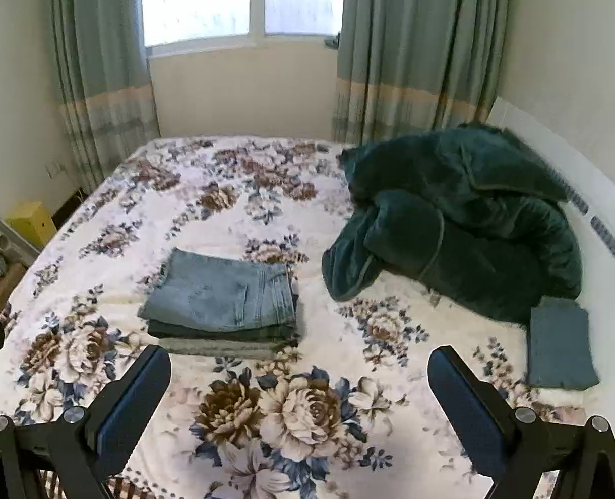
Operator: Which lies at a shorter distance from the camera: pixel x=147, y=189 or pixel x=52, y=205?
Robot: pixel x=147, y=189
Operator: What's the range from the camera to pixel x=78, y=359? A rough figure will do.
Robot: 0.6 metres
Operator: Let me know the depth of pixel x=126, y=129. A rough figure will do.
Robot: 1.7 metres
